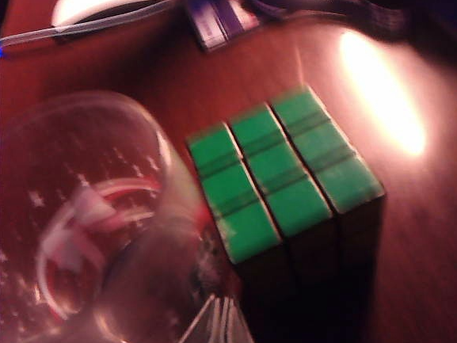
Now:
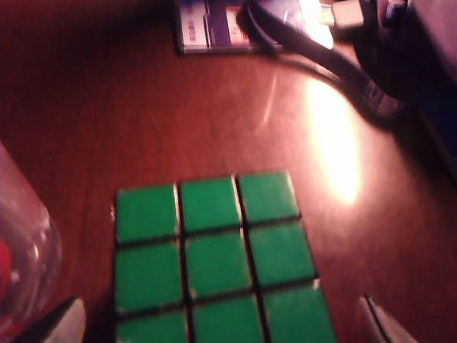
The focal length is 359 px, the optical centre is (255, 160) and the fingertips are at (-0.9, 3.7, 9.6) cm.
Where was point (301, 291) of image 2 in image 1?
[345, 164]
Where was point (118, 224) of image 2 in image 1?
[196, 164]
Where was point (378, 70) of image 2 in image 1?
out of view
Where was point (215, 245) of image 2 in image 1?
[270, 155]
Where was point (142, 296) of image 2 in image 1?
[228, 201]
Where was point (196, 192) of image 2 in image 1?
[244, 127]
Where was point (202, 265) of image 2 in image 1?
[265, 170]
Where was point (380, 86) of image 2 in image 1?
[382, 5]
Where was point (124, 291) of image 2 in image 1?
[215, 202]
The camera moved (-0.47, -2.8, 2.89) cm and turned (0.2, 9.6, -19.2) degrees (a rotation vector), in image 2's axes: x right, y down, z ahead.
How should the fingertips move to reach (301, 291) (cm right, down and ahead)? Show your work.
Match in image 1: (345, 164)
Lens distortion: small
Without the rotation = (345, 164) rotated by (-0.2, -9.6, 19.2) degrees = (278, 184)
Shift in y = 184 - 291 = -107 px
Pixels from centre = 184 - 160 = 24 px
Depth = (focal length * move down - pixels from centre * move ahead) / shift = (359 * (-2.8) - 24 * 2.89) / (-107) = (-1005.2 - 69.36) / (-107) = -1074.56 / (-107) = 10.0 cm
Right of the camera = (x - centre x) * depth / focal length = (301 - 255) * 10.0 / 359 = 1.3 cm
Down from the camera = (y - centre y) * depth / focal length = (291 - 160) * 10.0 / 359 = 3.6 cm
From the fingertips = (right, down, depth) - fingertips = (1.3, 3.6, 10.0) - (-0.9, 3.7, 9.6) = (2.2, -0.1, 0.4) cm
Is that point where the fingertips would close? maybe
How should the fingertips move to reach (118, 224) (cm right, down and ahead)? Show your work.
Match in image 1: (196, 164)
Lens distortion: small
Without the rotation = (196, 164) rotated by (-0.2, -9.6, 19.2) degrees = (135, 135)
Shift in y = 135 - 224 = -89 px
Pixels from centre = 135 - 160 = -25 px
Depth = (focal length * move down - pixels from centre * move ahead) / shift = (359 * (-2.8) - (-25) * 2.89) / (-89) = (-1005.2 - (-72.25)) / (-89) = -932.95 / (-89) = 10.5 cm
Right of the camera = (x - centre x) * depth / focal length = (118 - 255) * 10.5 / 359 = -4.0 cm
Down from the camera = (y - centre y) * depth / focal length = (224 - 160) * 10.5 / 359 = 1.9 cm
From the fingertips = (right, down, depth) - fingertips = (-4.0, 1.9, 10.5) - (-0.9, 3.7, 9.6) = (-3.1, -1.8, 0.9) cm
Is that point where the fingertips would close? no
